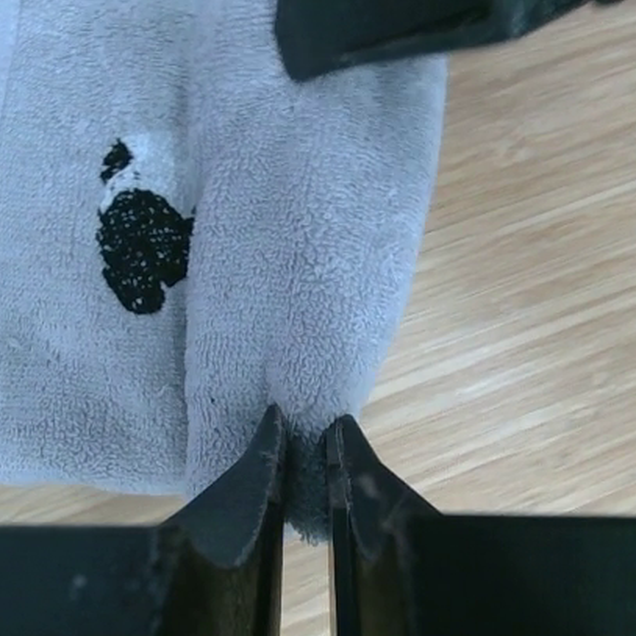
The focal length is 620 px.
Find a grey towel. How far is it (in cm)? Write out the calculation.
Position in the image: (316, 171)
Edge pixels: (193, 246), (413, 267)
Size in the image = sqrt((413 - 193)^2 + (267 - 246)^2) = 221 px
Actual size ≈ 5.1 cm
Depth = focal length * actual size / size in the image = 620 * 5.1 / 221 = 14.3 cm
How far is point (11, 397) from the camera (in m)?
0.155
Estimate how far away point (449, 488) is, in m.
0.202
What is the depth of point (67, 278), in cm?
15.4
